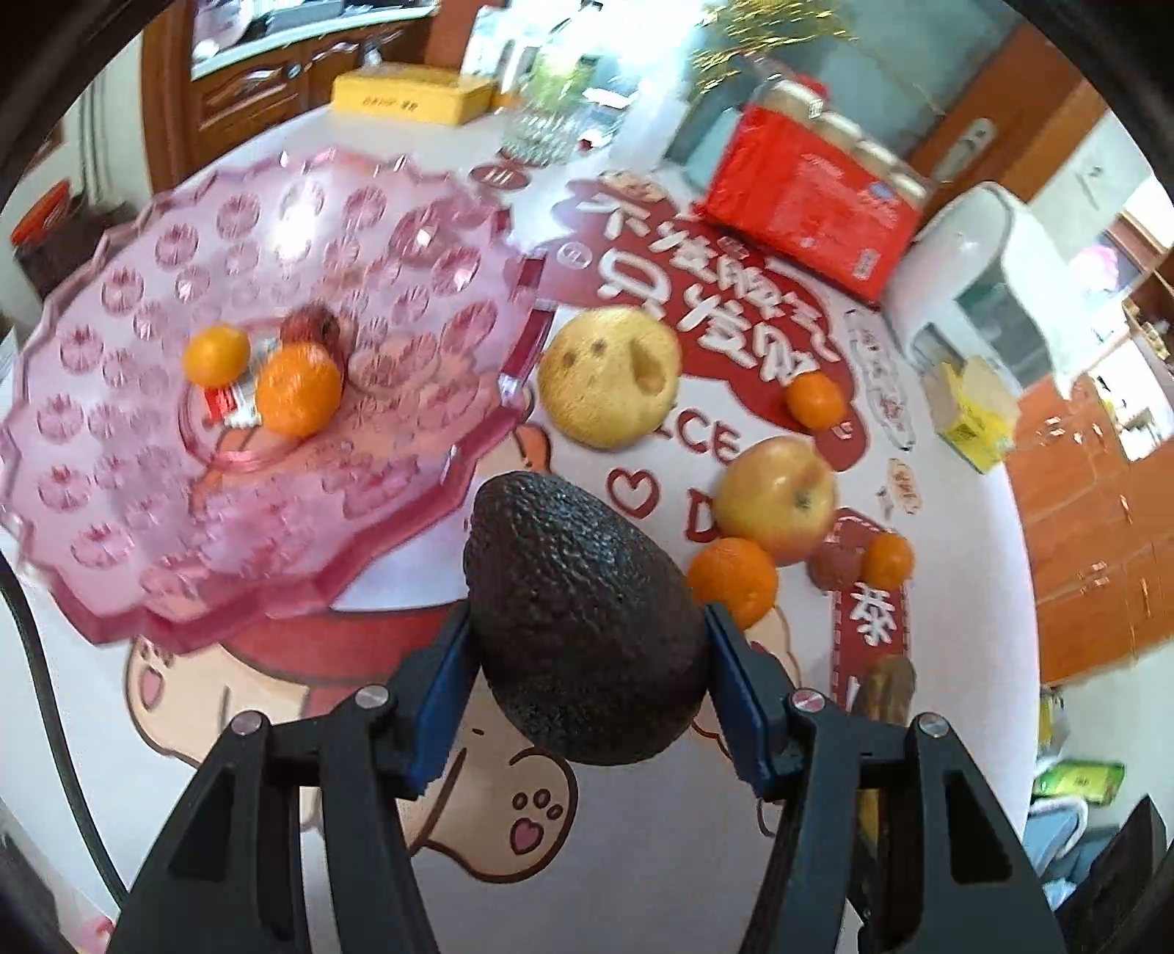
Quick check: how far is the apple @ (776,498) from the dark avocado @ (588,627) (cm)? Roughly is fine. Roughly 15 centimeters.
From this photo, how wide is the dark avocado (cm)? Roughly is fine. I'd say 5 centimeters.
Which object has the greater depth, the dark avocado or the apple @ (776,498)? My answer is the apple.
